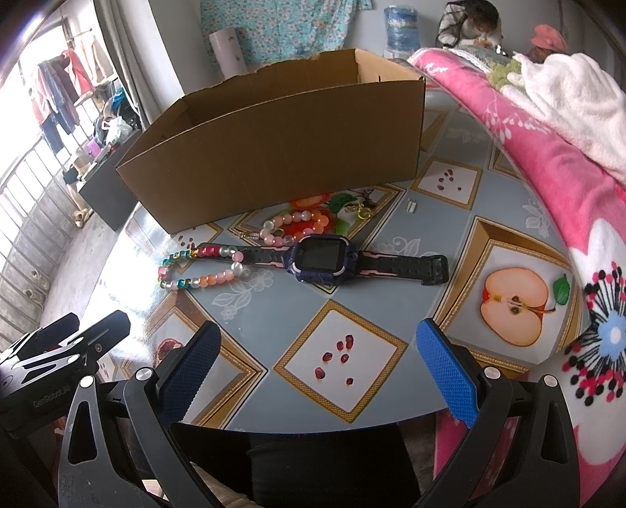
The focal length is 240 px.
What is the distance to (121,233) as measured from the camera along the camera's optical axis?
277 millimetres

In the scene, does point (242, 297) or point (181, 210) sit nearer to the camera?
point (242, 297)

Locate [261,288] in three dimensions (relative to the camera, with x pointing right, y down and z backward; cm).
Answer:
(-4.7, 2.6, -18.4)

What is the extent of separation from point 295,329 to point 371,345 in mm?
53

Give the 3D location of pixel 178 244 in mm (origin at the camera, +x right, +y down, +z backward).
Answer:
(-158, -13, -233)

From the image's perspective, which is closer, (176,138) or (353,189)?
(176,138)

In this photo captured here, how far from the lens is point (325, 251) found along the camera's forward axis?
0.176 m

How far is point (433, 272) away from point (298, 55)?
6.595 feet

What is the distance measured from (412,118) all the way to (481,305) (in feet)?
0.514

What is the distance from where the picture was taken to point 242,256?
197 mm

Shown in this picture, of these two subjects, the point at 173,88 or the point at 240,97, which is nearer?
the point at 240,97

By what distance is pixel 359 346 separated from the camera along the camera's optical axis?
14.7cm

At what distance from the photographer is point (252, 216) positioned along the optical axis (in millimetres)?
232

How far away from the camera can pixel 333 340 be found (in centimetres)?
15.2

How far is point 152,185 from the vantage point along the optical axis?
18.1 centimetres

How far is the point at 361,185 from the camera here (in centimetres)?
22.5

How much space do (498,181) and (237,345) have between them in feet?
0.950

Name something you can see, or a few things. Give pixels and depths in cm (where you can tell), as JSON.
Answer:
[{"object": "white fleece", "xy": [575, 93]}, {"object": "pink flowered blanket", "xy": [548, 175]}, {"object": "purple watch", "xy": [323, 257], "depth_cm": 17.4}, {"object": "small gold clasp", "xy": [364, 210], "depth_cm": 21.0}]
